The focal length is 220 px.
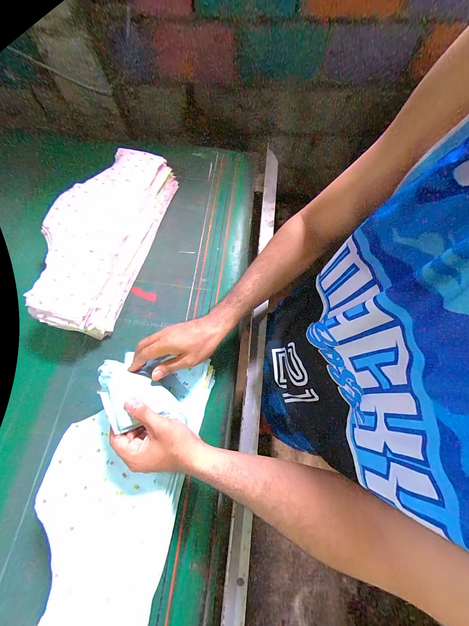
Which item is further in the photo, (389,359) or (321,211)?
(321,211)

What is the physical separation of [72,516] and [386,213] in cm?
56.6

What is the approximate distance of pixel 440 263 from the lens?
166 millimetres

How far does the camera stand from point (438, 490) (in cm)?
16.5

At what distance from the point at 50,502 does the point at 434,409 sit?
0.507 meters

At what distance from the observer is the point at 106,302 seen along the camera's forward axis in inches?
18.91

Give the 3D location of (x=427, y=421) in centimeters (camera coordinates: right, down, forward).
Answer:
(15.1, 8.5, 17.5)

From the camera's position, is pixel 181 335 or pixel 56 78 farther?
pixel 56 78

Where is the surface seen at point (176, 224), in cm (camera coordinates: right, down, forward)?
(-16.1, -24.7, 61.8)

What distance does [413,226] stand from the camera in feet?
0.614

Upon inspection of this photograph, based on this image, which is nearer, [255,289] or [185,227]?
[255,289]

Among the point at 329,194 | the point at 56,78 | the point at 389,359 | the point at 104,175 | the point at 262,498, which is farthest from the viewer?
the point at 104,175

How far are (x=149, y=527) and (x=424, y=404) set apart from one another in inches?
16.60

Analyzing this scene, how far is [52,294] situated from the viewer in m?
0.444

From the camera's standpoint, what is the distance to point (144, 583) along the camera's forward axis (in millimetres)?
325

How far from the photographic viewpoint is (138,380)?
368 millimetres

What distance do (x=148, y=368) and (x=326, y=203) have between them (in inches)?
16.19

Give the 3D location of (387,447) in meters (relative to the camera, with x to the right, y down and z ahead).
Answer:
(0.144, 0.126, 0.209)

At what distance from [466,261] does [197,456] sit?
0.357 metres

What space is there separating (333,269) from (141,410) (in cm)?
33.2

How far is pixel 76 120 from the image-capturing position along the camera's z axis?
1.687 ft

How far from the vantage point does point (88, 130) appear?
53.6 cm

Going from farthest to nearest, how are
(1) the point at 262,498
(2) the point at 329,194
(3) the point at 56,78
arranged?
(3) the point at 56,78 > (2) the point at 329,194 > (1) the point at 262,498
